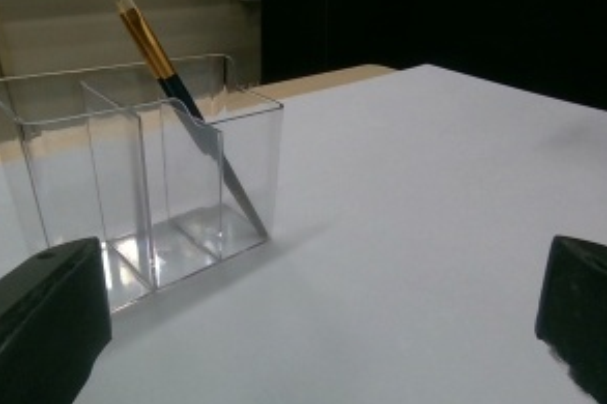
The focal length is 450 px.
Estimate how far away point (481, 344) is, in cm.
22.2
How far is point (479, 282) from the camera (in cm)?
26.3
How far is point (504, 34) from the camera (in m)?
1.245
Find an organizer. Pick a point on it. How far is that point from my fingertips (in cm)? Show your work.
Where the fingertips would meet: pixel (316, 253), depth ≈ 11.4 cm
Organizer: pixel (117, 164), depth ≈ 18.5 cm
Ahead = object depth - fingertip depth = 18.5 - 11.4 = 7.1 cm
Right of the fingertips ≈ -7.6 cm
Down from the fingertips ≈ -3.2 cm
Distance = sqrt(ahead^2 + right^2 + down^2) = sqrt(7.1^2 + (-7.6)^2 + (-3.2)^2) = 10.9 cm
